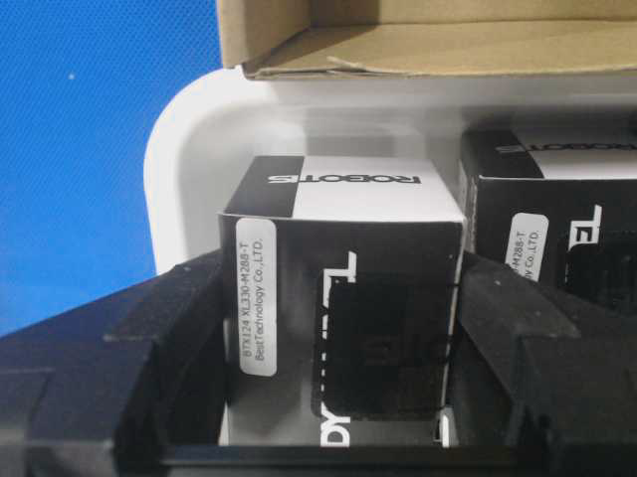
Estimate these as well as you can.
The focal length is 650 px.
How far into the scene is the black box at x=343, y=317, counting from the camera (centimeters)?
12.6 cm
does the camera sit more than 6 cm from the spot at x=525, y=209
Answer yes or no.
yes
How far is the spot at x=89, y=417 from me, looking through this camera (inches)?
3.1 in
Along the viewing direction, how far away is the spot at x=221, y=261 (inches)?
4.8 in
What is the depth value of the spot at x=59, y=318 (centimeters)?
10.0 cm
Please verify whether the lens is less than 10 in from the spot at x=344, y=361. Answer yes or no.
yes
